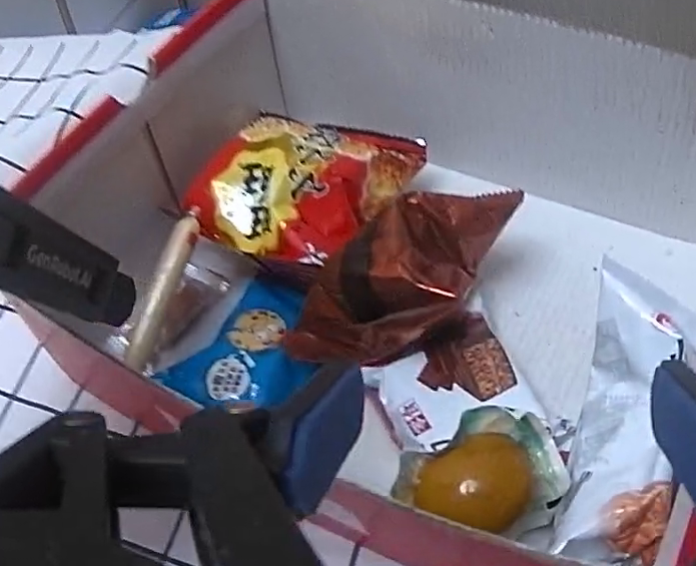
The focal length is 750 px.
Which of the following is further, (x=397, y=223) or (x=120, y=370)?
(x=397, y=223)

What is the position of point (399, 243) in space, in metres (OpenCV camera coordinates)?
(0.020, -0.015, 0.290)

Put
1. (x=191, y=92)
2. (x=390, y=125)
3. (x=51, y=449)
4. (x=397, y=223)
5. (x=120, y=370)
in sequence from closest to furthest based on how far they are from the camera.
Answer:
1. (x=51, y=449)
2. (x=120, y=370)
3. (x=397, y=223)
4. (x=191, y=92)
5. (x=390, y=125)

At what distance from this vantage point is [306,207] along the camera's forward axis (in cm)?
34.4

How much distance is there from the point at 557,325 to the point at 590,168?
80 millimetres

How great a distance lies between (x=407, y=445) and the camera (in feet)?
0.939

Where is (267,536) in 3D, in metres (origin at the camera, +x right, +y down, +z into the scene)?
(-0.009, 0.025, 0.070)

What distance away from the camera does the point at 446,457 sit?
0.848ft

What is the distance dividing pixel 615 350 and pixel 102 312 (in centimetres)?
18.8

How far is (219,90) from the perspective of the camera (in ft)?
1.235

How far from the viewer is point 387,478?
0.298 m

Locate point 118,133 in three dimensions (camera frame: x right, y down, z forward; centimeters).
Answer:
(-10.6, -6.4, 32.3)

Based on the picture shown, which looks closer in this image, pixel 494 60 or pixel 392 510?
pixel 392 510

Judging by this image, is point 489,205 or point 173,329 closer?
point 489,205

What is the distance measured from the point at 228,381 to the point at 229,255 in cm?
9.2

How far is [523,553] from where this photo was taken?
0.171 m

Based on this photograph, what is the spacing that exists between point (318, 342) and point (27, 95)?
344 mm

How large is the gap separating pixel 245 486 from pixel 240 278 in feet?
0.978

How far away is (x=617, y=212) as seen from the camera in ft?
1.174

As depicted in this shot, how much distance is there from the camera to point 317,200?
345 mm

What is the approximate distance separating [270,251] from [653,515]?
0.199m

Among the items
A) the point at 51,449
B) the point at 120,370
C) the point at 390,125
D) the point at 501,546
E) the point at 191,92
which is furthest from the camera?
the point at 390,125

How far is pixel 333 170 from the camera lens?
0.349 metres
